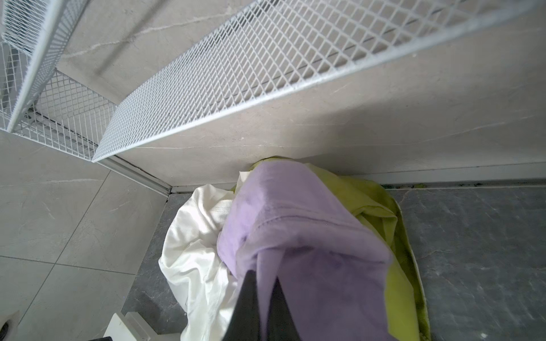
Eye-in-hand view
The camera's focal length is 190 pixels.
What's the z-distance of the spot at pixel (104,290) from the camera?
approx. 581 mm

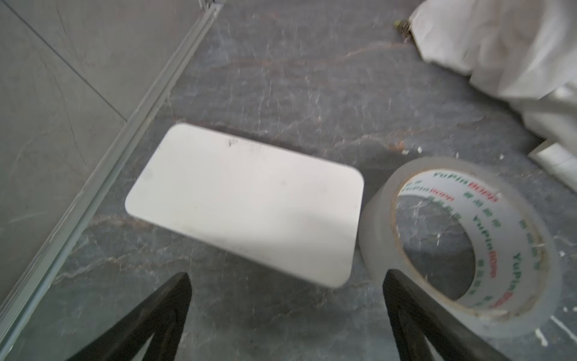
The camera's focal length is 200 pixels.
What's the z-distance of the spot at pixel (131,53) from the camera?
approx. 284 mm

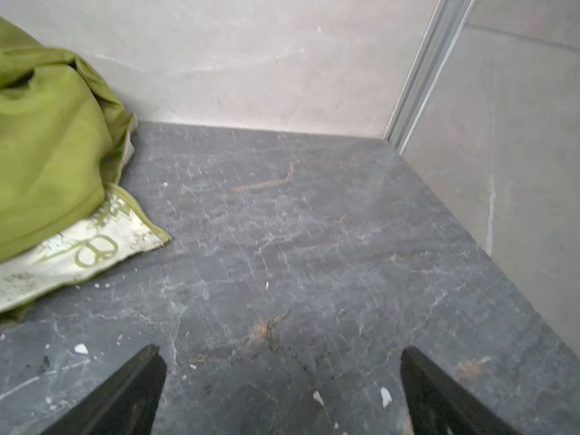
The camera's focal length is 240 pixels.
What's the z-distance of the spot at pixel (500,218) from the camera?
approx. 336 mm

